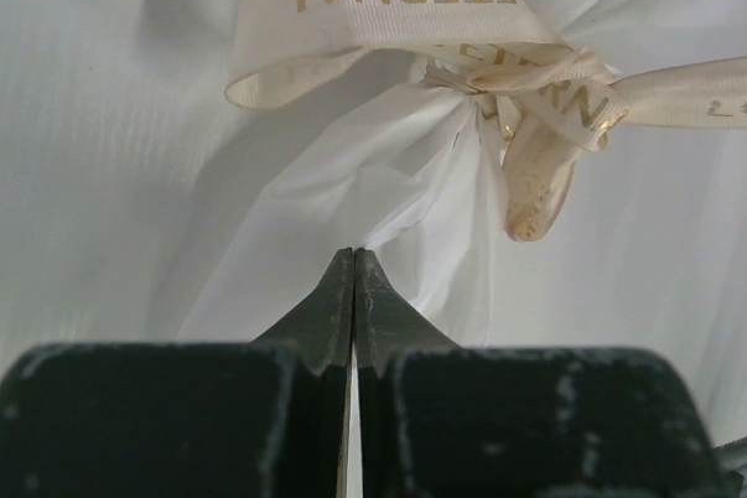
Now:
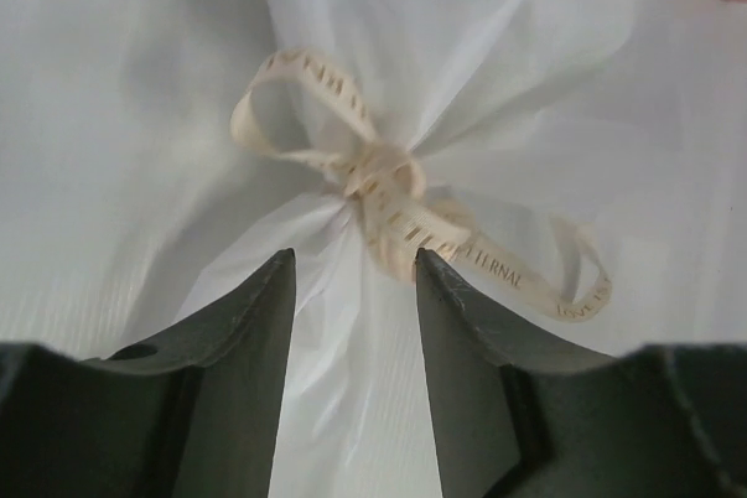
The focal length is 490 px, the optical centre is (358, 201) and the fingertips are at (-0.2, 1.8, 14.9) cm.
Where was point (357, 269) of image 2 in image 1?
[471, 187]
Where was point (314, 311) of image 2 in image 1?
[408, 248]
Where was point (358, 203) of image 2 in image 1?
[483, 98]
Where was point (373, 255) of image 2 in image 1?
[501, 159]
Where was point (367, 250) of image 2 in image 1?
[485, 157]
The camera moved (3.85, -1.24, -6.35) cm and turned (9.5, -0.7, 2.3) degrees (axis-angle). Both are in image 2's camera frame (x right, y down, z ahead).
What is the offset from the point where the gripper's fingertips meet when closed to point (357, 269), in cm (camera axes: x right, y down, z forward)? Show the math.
Match in image 1: (471, 187)
Lens distortion: small
Corrected for the turn = (471, 187) rotated by (-9.5, 0.7, -2.3) degrees = (479, 264)
Parallax in x = 479 - 357 = 122 px
Pixels from centre = 479 - 358 = 121 px
Depth = (focal length * move right - pixels from centre * move ahead) / parallax = (490 * 3.85 - 121 * (-6.35)) / 122 = (1886.5 - (-768.35)) / 122 = 2654.85 / 122 = 21.8 cm
Right of the camera = (x - centre x) * depth / focal length = (357 - 358) * 21.8 / 490 = 0.0 cm
Down from the camera = (y - centre y) * depth / focal length = (269 - 201) * 21.8 / 490 = 3.0 cm
From the fingertips = (right, down, depth) - fingertips = (0.0, 3.0, 21.8) - (-0.2, 1.8, 14.9) = (0.2, 1.2, 6.9) cm
Between the fingers? no
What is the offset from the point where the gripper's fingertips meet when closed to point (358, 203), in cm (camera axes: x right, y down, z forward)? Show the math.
Match in image 1: (483, 98)
Lens distortion: small
Corrected for the turn = (483, 98) rotated by (-9.5, 0.7, -2.3) degrees = (484, 176)
Parallax in x = 484 - 358 = 126 px
Pixels from centre = 484 - 358 = 126 px
Depth = (focal length * move right - pixels from centre * move ahead) / parallax = (490 * 3.85 - 126 * (-6.35)) / 126 = (1886.5 - (-800.1)) / 126 = 2686.6 / 126 = 21.3 cm
Right of the camera = (x - centre x) * depth / focal length = (358 - 358) * 21.3 / 490 = 0.0 cm
Down from the camera = (y - centre y) * depth / focal length = (203 - 201) * 21.3 / 490 = 0.1 cm
From the fingertips = (right, down, depth) - fingertips = (0.0, 0.1, 21.3) - (-0.2, 1.8, 14.9) = (0.2, -1.7, 6.4) cm
Between the fingers? no
